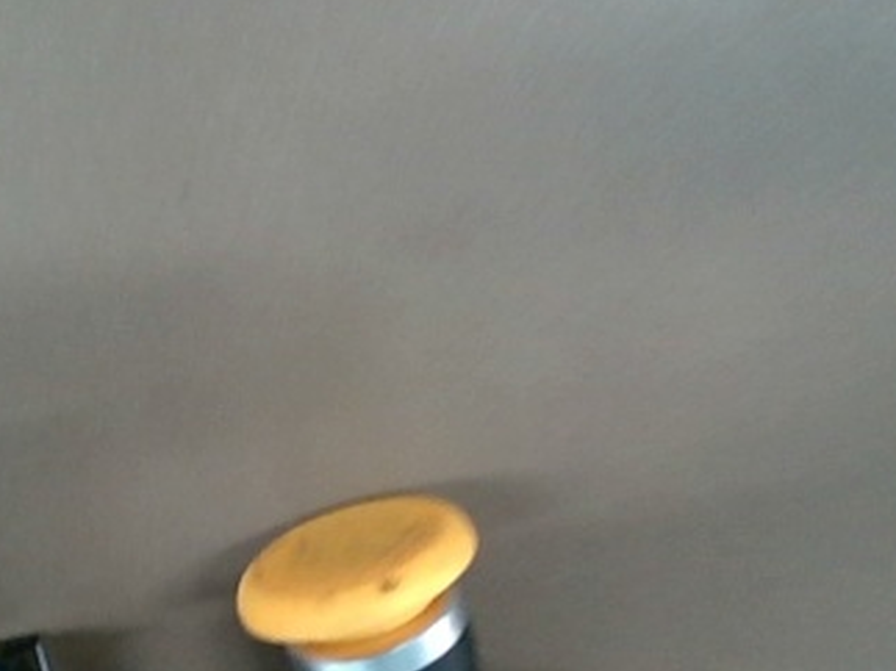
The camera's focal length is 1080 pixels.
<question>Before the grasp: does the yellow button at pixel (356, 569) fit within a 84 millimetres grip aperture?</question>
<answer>Yes.</answer>
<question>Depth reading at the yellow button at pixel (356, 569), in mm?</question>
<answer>Approximately 167 millimetres.</answer>
